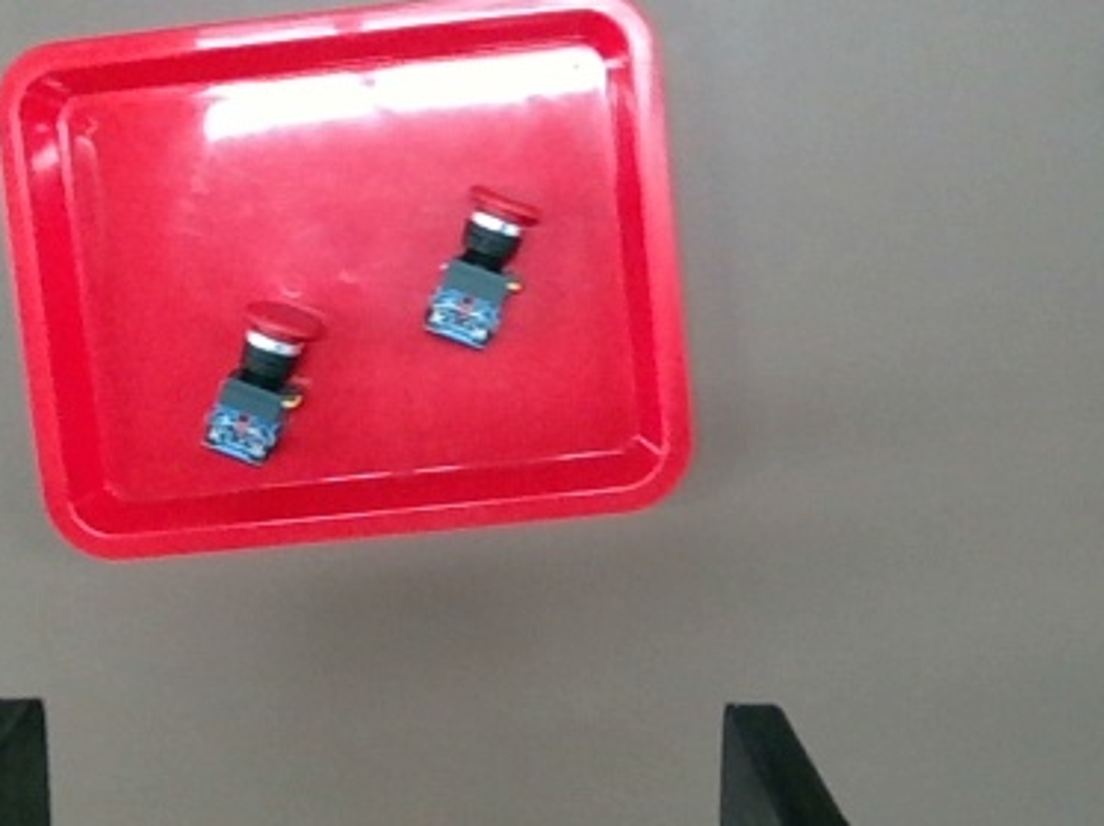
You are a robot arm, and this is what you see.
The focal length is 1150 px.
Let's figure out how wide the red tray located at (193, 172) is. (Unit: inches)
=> 13.1 in.
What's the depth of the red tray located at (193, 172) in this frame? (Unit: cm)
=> 59.9 cm.
